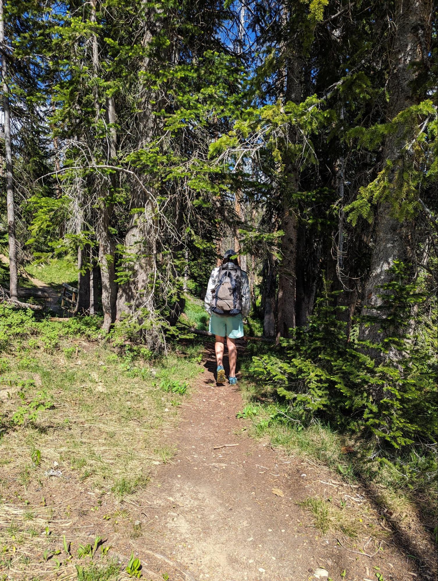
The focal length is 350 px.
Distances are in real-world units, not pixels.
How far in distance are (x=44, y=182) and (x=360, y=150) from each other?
28.4 feet

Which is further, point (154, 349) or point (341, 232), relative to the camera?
point (154, 349)

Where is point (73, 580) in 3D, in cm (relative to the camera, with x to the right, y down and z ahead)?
(-97, 194, 234)

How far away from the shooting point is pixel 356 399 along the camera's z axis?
3996 mm

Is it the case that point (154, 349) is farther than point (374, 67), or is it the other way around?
point (154, 349)

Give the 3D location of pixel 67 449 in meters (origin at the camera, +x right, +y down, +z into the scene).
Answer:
(-1.68, 1.77, 3.89)

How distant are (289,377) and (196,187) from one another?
3.33 meters

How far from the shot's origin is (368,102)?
559cm

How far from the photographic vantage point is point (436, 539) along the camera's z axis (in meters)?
2.84

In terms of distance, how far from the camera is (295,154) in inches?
234

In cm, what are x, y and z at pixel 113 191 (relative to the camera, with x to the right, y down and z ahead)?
(-214, -201, 712)

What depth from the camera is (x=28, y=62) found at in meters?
8.18

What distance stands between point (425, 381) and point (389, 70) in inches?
181

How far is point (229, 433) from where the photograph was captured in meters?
4.87

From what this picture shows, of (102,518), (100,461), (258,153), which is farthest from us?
(258,153)

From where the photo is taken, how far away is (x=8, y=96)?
8016 millimetres

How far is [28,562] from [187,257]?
20.3ft

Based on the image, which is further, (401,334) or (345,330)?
(345,330)

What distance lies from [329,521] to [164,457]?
73.5 inches

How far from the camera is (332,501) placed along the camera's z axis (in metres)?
3.34

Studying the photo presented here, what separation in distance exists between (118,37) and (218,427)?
759 cm

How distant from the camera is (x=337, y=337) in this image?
15.7 ft

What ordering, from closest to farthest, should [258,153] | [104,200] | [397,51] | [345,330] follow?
1. [397,51]
2. [258,153]
3. [104,200]
4. [345,330]
